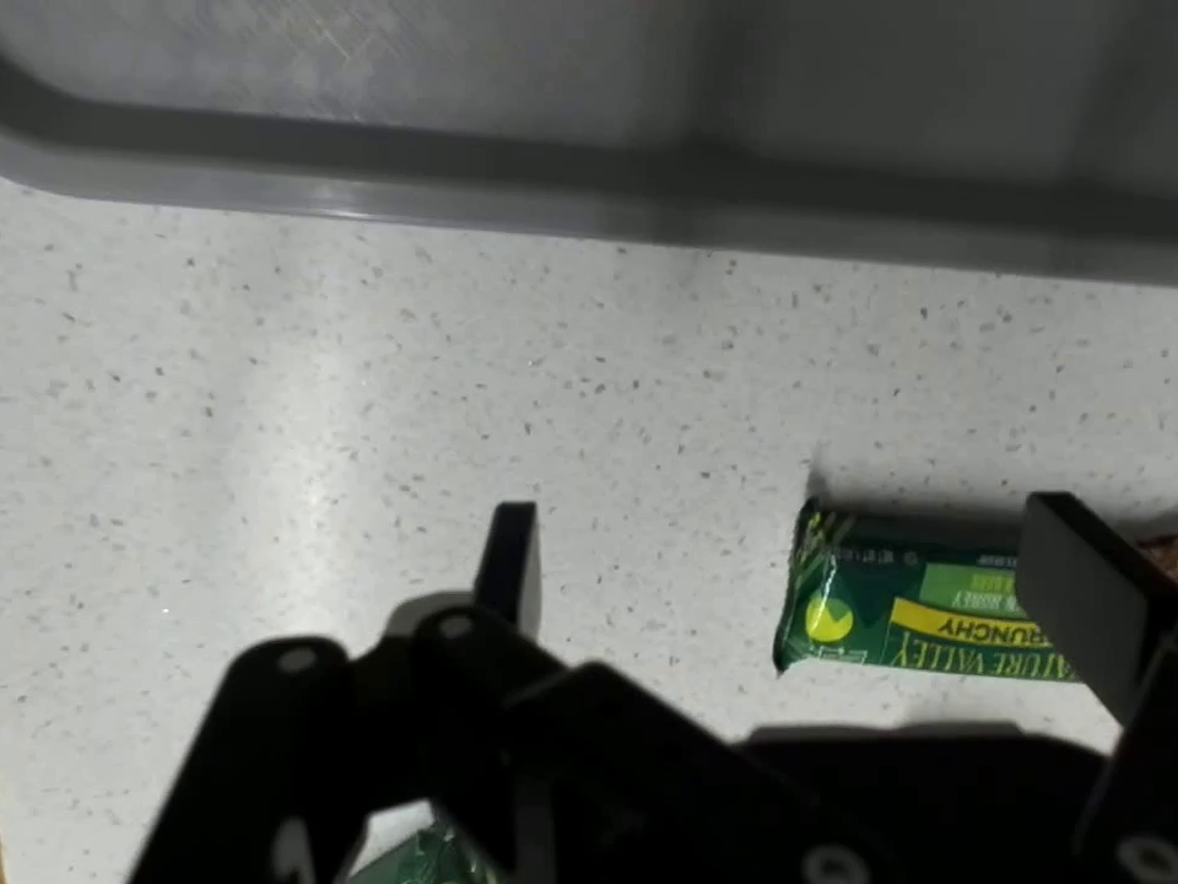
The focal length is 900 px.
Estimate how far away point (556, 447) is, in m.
0.255
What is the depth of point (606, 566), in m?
0.270
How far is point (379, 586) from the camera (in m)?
0.271
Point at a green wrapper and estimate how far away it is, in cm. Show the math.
Pixel: (901, 599)
Edge pixels: (924, 670), (929, 522)
Apparent size = sqrt((929 - 924)^2 + (670 - 522)^2) = 148 px
True size: about 4.2 cm
Distance from the camera = focal length * true size / apparent size = 900 * 4.2 / 148 = 25.5 cm
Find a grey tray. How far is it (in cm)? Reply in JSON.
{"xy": [1119, 139], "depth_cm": 22.3}
